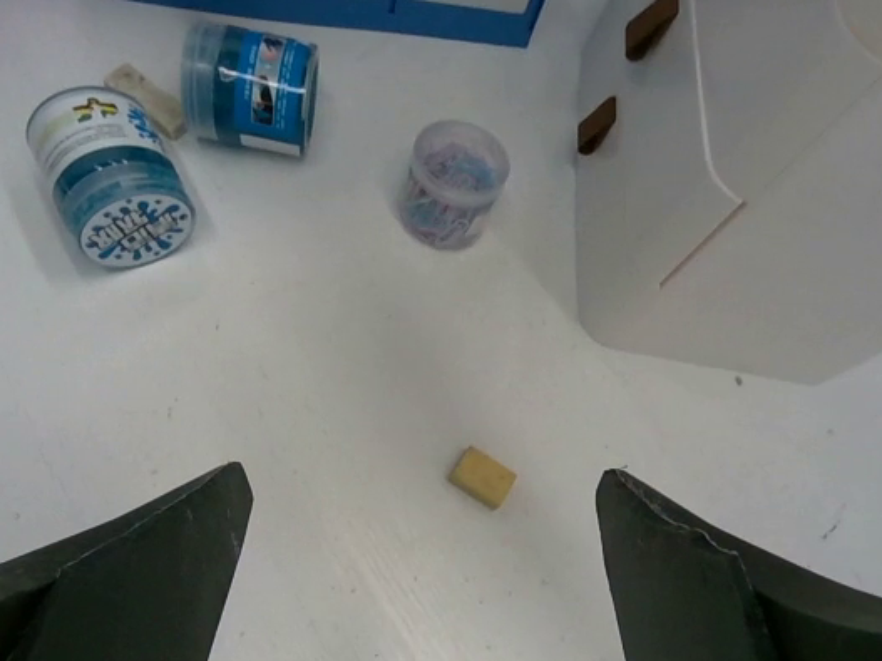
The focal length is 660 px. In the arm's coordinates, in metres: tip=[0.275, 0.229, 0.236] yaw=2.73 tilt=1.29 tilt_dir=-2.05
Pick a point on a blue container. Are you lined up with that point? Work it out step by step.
Blue container: pixel (250, 82)
Spot straight below the gripper: (343, 595)
Error right in the image ≈ -0.078 m
Error up in the image ≈ 0.267 m
Image right, in the arm's axes = (cos(yaw), sin(yaw)) = (cos(2.73), sin(2.73)) = (-0.916, 0.400)
Image up, in the arm's axes = (-sin(yaw), cos(yaw)) = (-0.400, -0.916)
Move = error right · image right + error up · image up = -0.078 · (-0.916, 0.400) + 0.267 · (-0.400, -0.916) = (-0.035, -0.276) m
Target = tip + move = (0.275, 0.229) + (-0.035, -0.276) = (0.240, -0.047) m
Length of the move = √((-0.035)² + (-0.276)²) = 0.278 m
Lined up (within 0.02 m)? 0.278 ≥ 0.02, so no
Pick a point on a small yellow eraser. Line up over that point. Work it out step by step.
Small yellow eraser: pixel (476, 476)
Spot straight below the gripper: (343, 595)
Error right in the image ≈ 0.067 m
Error up in the image ≈ 0.066 m
Image right, in the arm's axes = (cos(yaw), sin(yaw)) = (cos(2.73), sin(2.73)) = (-0.916, 0.400)
Image up, in the arm's axes = (-sin(yaw), cos(yaw)) = (-0.400, -0.916)
Move = error right · image right + error up · image up = 0.067 · (-0.916, 0.400) + 0.066 · (-0.400, -0.916) = (-0.088, -0.034) m
Target = tip + move = (0.275, 0.229) + (-0.088, -0.034) = (0.187, 0.195) m
Length of the move = √((-0.088)² + (-0.034)²) = 0.094 m
Lined up before the move (within 0.02 m)? 0.094 ≥ 0.02, so no
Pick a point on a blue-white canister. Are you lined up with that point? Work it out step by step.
Blue-white canister: pixel (123, 201)
Spot straight below the gripper: (343, 595)
Error right in the image ≈ -0.129 m
Error up in the image ≈ 0.177 m
Image right, in the arm's axes = (cos(yaw), sin(yaw)) = (cos(2.73), sin(2.73)) = (-0.916, 0.400)
Image up, in the arm's axes = (-sin(yaw), cos(yaw)) = (-0.400, -0.916)
Move = error right · image right + error up · image up = -0.129 · (-0.916, 0.400) + 0.177 · (-0.400, -0.916) = (0.047, -0.214) m
Target = tip + move = (0.275, 0.229) + (0.047, -0.214) = (0.322, 0.015) m
Length of the move = √(0.047² + (-0.214)²) = 0.219 m
Lined up (within 0.02 m)? 0.219 ≥ 0.02, so no
